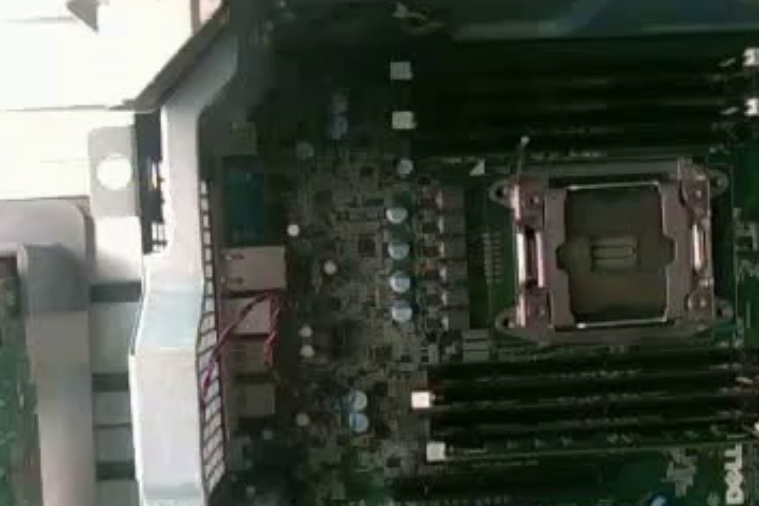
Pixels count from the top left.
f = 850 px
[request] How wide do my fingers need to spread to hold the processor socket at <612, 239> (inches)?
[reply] 3.3 in
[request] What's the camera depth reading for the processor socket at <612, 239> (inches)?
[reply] 14.2 in
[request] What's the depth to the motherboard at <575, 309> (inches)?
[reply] 14.1 in
